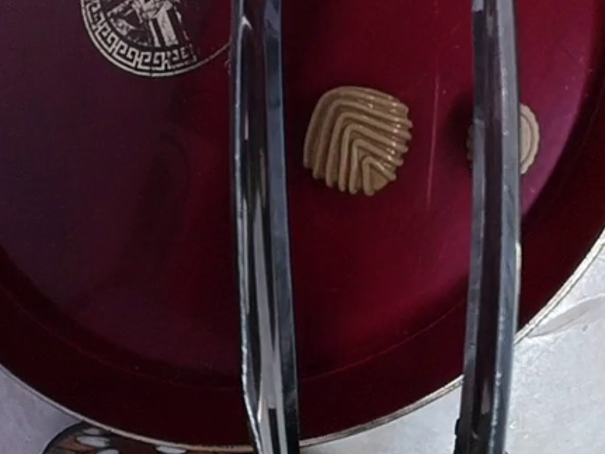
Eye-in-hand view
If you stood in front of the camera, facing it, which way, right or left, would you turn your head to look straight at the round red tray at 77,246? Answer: right
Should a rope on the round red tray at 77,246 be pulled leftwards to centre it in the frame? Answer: no
